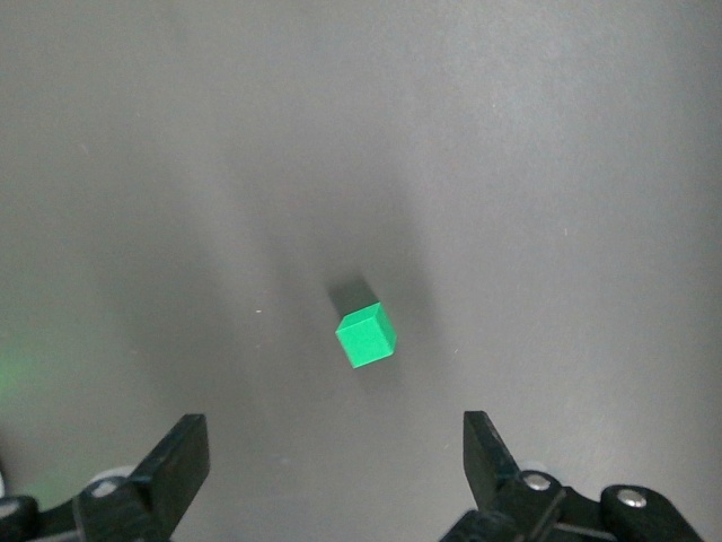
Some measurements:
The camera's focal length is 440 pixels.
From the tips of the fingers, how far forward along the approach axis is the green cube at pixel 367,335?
18.5 cm
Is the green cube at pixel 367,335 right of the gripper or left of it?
right
